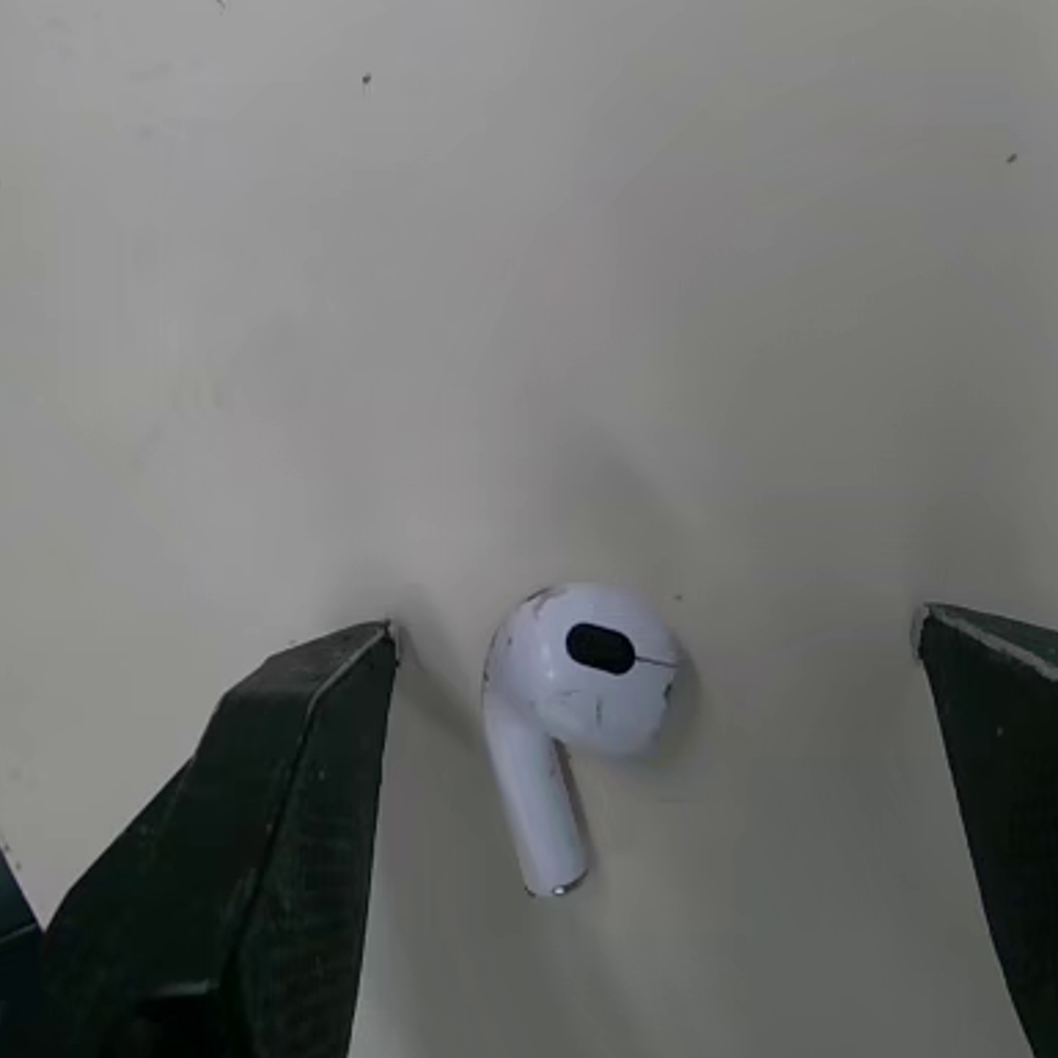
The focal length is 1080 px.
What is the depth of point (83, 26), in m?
0.097
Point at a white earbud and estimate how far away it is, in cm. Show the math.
Position in the image: (581, 663)
Edge pixels: (508, 816), (623, 594)
Apparent size = √((623 - 508)² + (816 - 594)²) = 250 px
True size ≈ 2.4 cm
Distance from the camera = focal length · true size / apparent size = 1080 · 2.4 / 250 = 10.4 cm
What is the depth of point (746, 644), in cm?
10.3
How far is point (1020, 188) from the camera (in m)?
0.099
